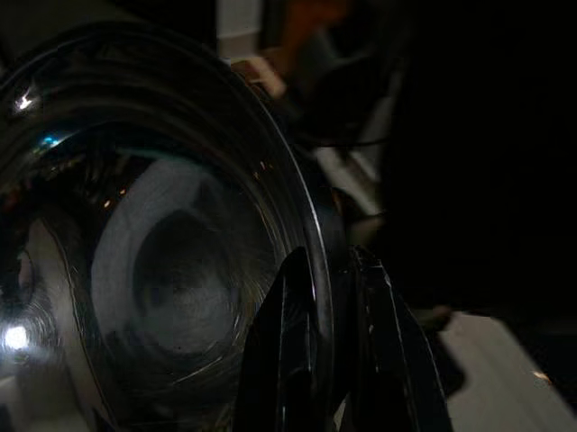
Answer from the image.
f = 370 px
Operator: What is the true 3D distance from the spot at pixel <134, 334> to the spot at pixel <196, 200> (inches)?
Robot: Approximately 2.5 in
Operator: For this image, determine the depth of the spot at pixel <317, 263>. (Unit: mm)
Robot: Approximately 81 mm
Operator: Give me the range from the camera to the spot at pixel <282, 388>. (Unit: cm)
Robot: Approximately 6.5 cm
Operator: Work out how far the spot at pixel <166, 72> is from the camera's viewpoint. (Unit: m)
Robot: Approximately 0.117 m
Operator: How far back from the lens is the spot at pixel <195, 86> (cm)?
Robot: Approximately 11.3 cm
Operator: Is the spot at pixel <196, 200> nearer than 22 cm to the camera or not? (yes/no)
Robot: Yes
